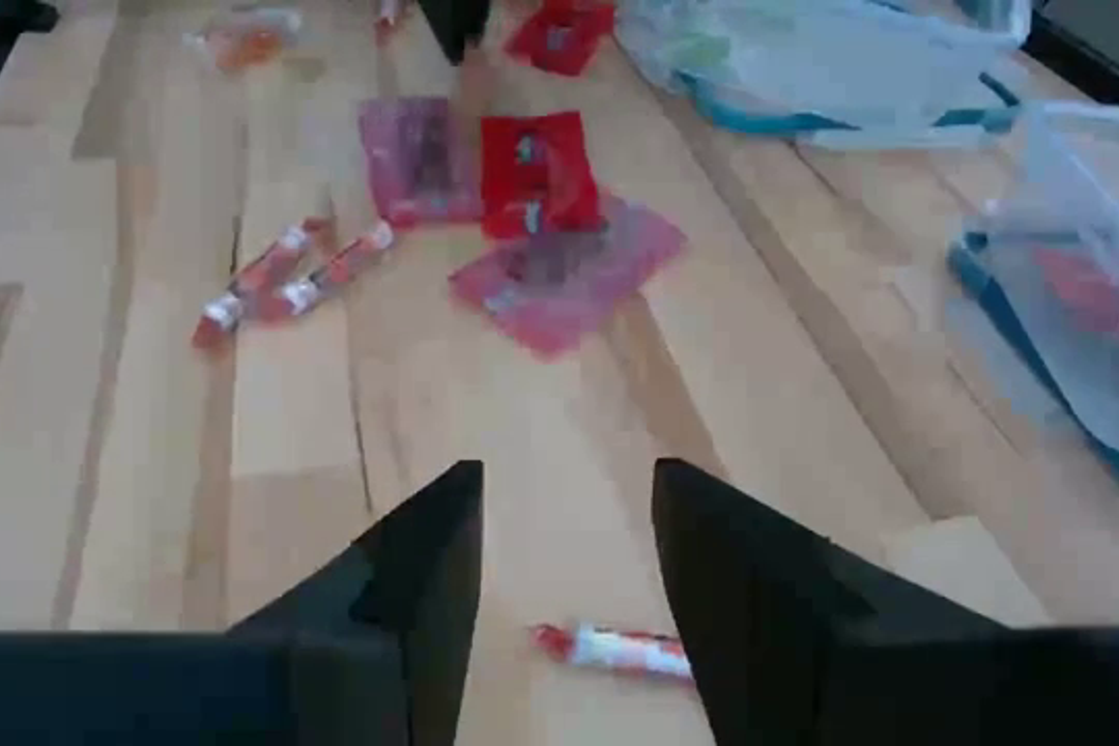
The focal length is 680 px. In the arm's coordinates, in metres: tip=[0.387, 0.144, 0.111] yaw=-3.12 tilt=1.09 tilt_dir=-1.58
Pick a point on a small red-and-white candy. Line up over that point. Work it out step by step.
Small red-and-white candy: at (608, 651)
Where the gripper would land: (527, 706)
Gap right in the picture ≈ 0.023 m
Gap up in the picture ≈ 0.014 m
Picture right, in the arm's axes = (cos(yaw), sin(yaw)) = (cos(-3.12), sin(-3.12)) = (-1.000, -0.022)
Picture up, in the arm's axes = (-sin(yaw), cos(yaw)) = (0.022, -1.000)
Move = gap right * picture right + gap up * picture up = 0.023 * (-1.000, -0.022) + 0.014 * (0.022, -1.000) = (-0.023, -0.015) m
Target = tip + move = (0.387, 0.144) + (-0.023, -0.015) = (0.364, 0.129) m
Length of the move = sqrt((-0.023)^2 + (-0.015)^2) = 0.027 m
Lined up before the move (within 0.02 m)? 0.027 >= 0.02, so no
